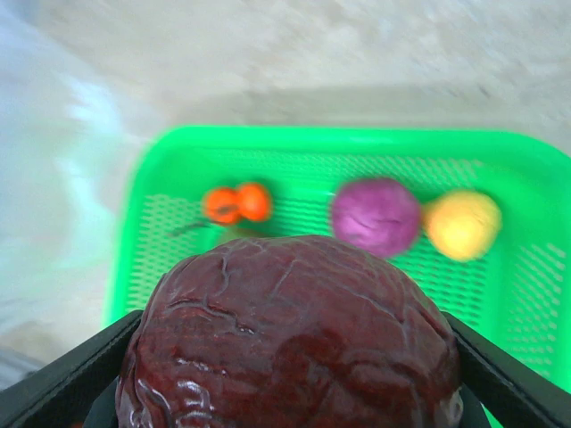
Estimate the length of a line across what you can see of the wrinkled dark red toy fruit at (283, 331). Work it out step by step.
Physical size ≈ 7.4 cm
Edge pixels: (135, 331), (452, 331)
Size in pixels = 452 - 135 = 317 px
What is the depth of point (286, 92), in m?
0.401
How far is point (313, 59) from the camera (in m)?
0.391
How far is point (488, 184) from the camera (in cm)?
26.0
